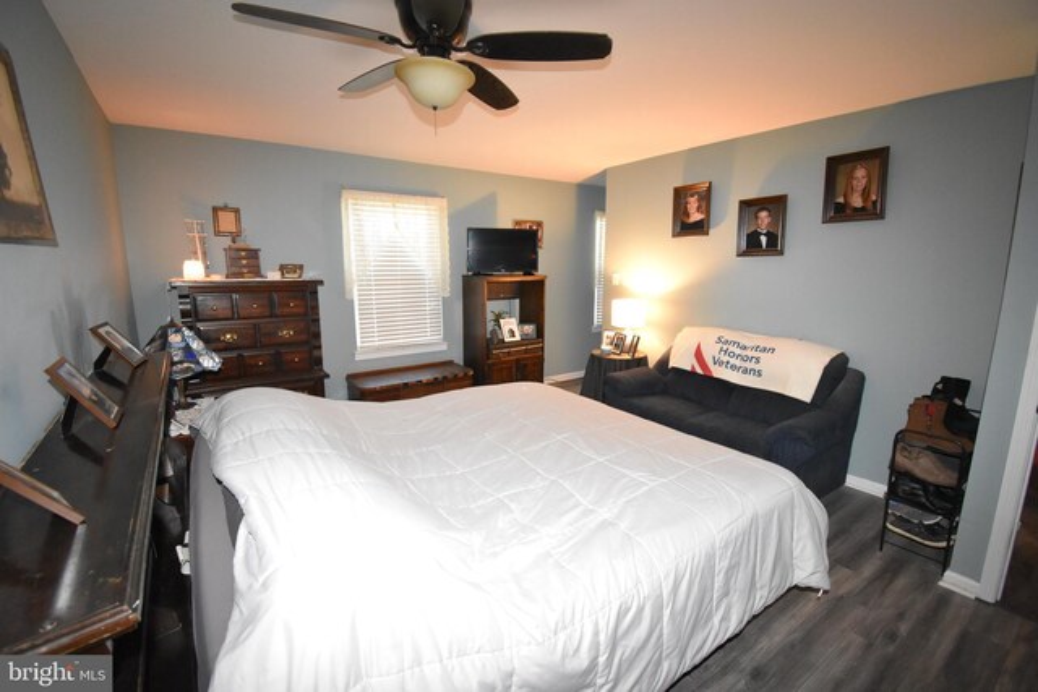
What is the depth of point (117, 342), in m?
1.784
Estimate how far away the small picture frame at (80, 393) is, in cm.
118.4
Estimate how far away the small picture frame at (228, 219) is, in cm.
353.5
